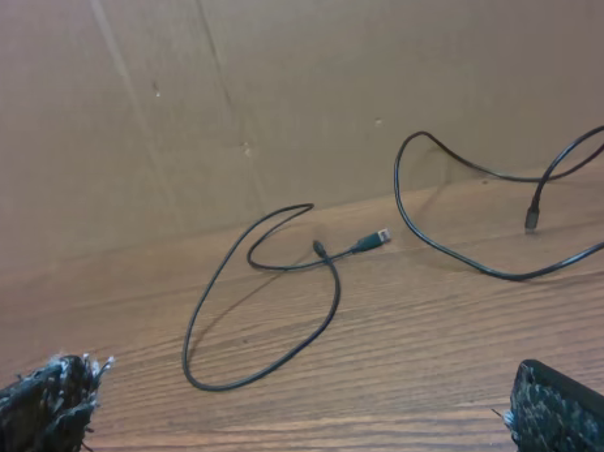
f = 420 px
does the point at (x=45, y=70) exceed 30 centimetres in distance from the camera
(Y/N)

Y.

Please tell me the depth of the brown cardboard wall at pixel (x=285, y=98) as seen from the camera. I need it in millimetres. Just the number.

581

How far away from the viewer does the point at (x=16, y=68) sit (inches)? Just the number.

23.7

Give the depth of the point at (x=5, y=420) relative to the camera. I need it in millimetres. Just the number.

67

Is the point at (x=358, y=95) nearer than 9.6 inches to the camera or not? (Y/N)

N.

